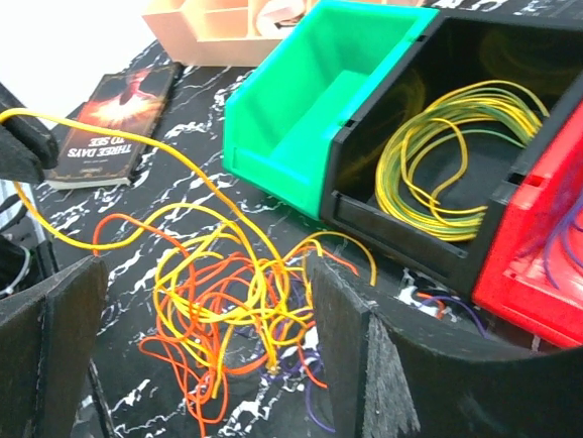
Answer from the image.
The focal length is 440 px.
<question>Can you estimate how long the black bin at (x=544, y=53) is in cm? Answer in JSON.</question>
<answer>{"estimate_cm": 18.2}</answer>
<question>At what distance from the camera does the green bin at (x=298, y=99) appear in cm? Answer in JSON.</question>
<answer>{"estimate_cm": 43.4}</answer>
<question>Now determine: the black bin at (x=544, y=53) or the book at (x=125, y=104), which is farther from the camera? Answer in JSON.</question>
<answer>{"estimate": "book"}</answer>
